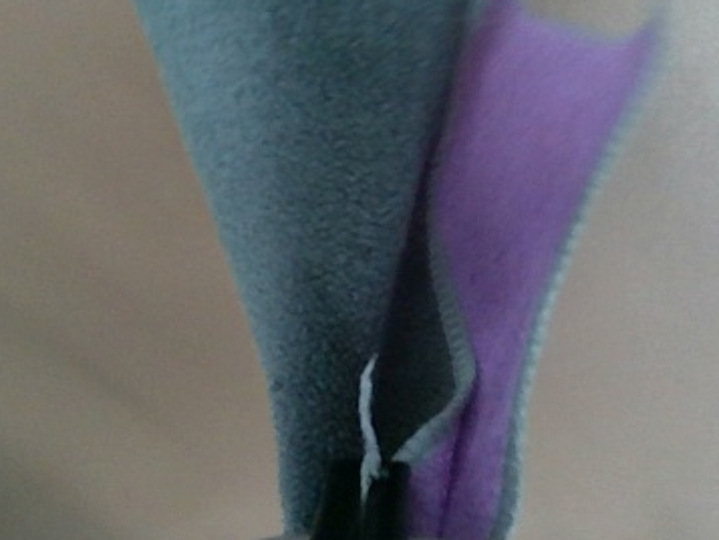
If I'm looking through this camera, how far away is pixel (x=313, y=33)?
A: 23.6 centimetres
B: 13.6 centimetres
A
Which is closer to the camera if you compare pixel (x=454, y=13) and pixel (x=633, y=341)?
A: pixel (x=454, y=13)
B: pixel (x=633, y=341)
A
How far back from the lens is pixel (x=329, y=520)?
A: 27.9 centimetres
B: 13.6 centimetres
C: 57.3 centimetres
B
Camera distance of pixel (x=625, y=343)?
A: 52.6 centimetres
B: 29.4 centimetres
A
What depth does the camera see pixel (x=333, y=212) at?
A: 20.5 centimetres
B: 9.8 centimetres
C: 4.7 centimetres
A
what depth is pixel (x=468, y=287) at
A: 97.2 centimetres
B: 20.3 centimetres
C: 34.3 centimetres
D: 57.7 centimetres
B
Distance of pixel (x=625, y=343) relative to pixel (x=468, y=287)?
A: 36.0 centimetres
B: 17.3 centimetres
A
